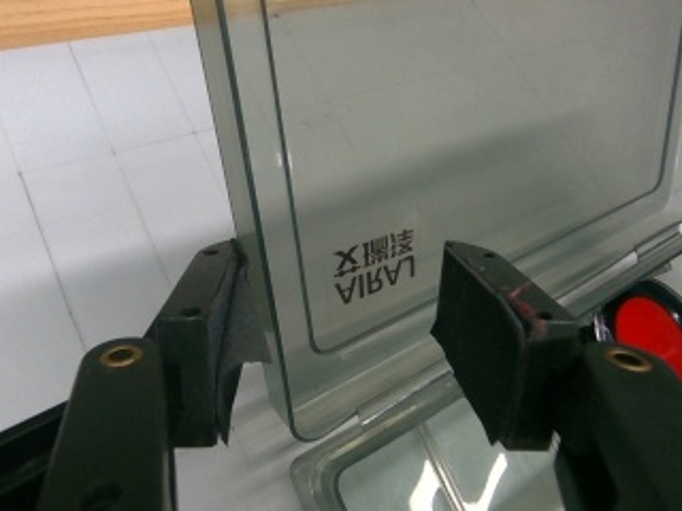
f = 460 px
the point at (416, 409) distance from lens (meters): 0.119
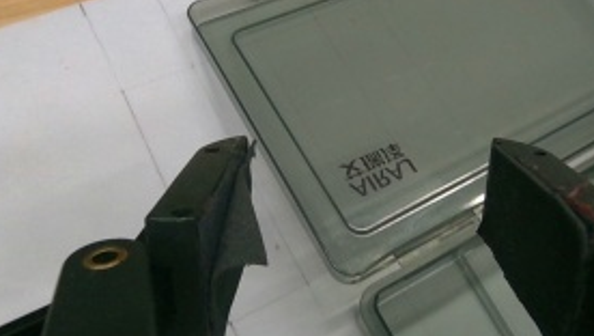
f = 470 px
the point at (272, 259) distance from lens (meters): 0.176
